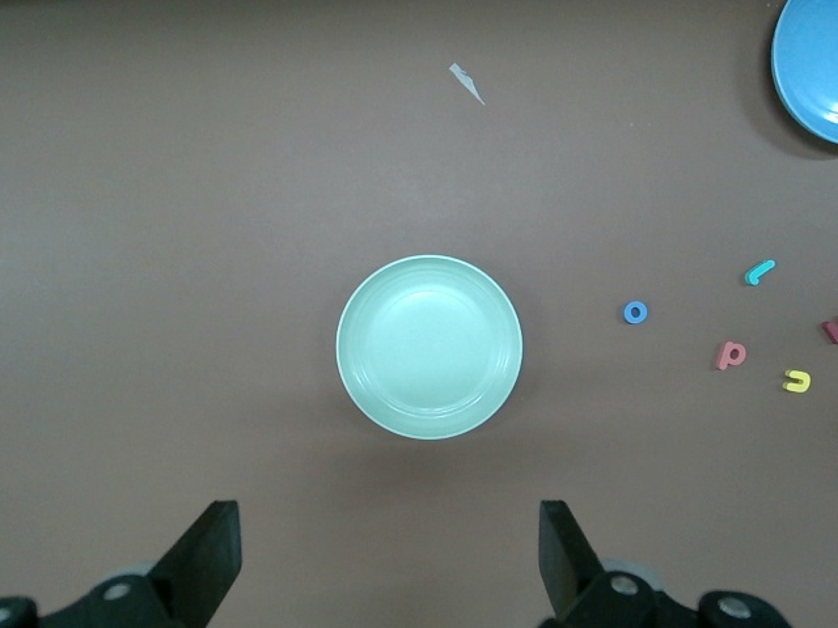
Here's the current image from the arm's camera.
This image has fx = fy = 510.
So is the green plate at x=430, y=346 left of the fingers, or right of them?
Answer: right
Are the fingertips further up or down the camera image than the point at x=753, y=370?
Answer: down
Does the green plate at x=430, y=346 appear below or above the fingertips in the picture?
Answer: above
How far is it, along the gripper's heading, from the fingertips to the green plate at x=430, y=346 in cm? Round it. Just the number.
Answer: 40
